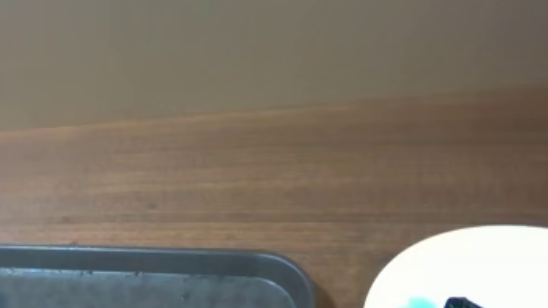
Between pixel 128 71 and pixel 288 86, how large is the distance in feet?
0.659

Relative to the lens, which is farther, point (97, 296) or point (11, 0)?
point (11, 0)

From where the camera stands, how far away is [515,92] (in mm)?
591

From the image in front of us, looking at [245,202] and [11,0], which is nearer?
[245,202]

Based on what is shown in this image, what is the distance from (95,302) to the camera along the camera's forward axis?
0.363 metres

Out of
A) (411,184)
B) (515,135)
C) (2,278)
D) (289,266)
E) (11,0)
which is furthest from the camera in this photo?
(11,0)

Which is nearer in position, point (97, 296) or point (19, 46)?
point (97, 296)

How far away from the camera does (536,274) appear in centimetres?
33.3

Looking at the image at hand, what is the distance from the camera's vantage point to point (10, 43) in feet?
2.035

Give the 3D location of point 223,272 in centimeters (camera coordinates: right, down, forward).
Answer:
(-3.8, 8.6, 37.7)

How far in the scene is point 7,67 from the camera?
0.639 metres

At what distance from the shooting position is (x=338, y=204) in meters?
0.445

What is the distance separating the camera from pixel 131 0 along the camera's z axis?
581mm

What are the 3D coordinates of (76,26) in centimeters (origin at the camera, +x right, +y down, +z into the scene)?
(-24.5, -15.9, 60.2)

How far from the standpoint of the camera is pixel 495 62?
590 millimetres

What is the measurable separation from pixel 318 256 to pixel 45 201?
0.956 ft

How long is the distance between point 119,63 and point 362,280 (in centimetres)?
41.4

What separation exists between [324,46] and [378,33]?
0.192 feet

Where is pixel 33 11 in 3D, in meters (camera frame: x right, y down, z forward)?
(-0.300, -0.178, 0.596)

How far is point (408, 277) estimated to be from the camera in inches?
12.94

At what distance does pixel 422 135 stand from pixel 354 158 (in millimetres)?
77

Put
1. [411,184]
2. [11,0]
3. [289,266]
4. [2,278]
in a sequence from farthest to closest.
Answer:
[11,0], [411,184], [2,278], [289,266]

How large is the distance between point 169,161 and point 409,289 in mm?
300
